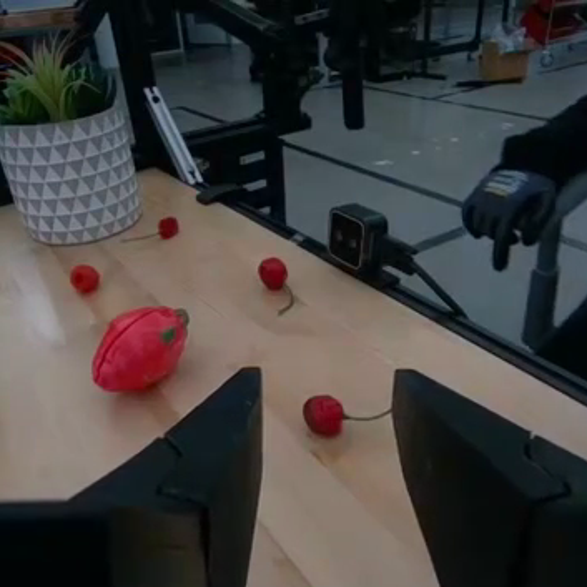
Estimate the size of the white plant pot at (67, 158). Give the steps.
Actual span ≈ 12.5 cm
Edges: (9, 186), (133, 168)
Span in pixels = √((133 - 9)² + (186 - 168)²) = 125 px
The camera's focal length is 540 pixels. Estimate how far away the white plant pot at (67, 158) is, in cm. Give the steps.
Distance from the camera = focal length × actual span / span in pixels = 540 × 12.5 / 125 = 54.0 cm
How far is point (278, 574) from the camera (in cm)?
24.4
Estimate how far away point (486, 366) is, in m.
0.358
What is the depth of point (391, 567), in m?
0.242
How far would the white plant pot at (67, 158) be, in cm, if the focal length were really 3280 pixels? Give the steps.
Distance from the camera = focal length × actual span / span in pixels = 3280 × 12.5 / 125 = 328.0 cm
